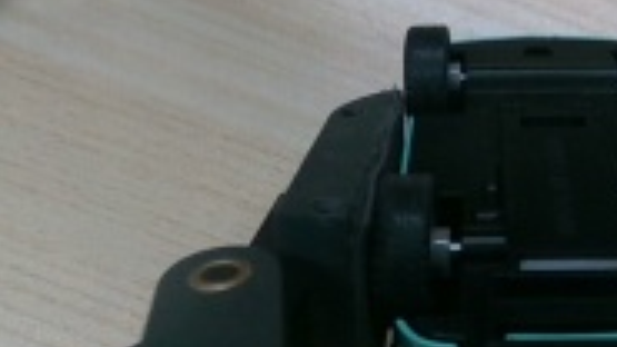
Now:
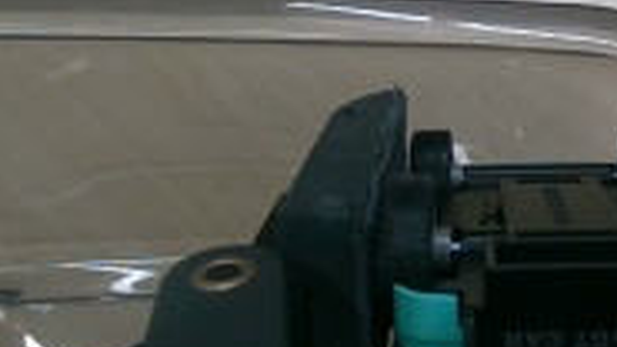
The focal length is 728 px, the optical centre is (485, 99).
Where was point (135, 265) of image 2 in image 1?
out of view
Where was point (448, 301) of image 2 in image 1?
on the gripper
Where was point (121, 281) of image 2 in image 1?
out of view
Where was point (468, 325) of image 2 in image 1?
on the gripper
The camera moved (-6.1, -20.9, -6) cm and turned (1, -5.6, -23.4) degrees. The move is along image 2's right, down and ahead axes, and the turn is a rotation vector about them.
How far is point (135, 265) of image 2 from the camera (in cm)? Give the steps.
Same point in image 1: out of view, so can't triangulate
Estimated depth ≈ 22.6 cm
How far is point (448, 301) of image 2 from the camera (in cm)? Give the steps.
Same point in image 1: it moves with the camera, so can't triangulate
Estimated depth ≈ 7.2 cm
